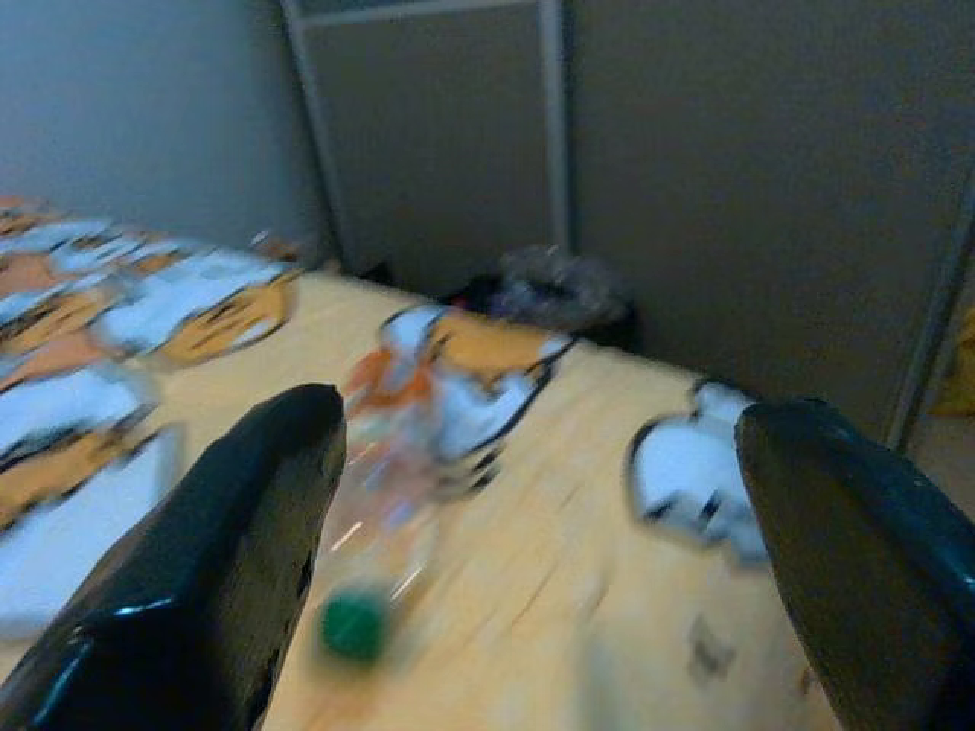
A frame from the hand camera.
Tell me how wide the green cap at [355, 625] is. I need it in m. 0.025 m
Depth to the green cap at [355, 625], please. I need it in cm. 22.9 cm
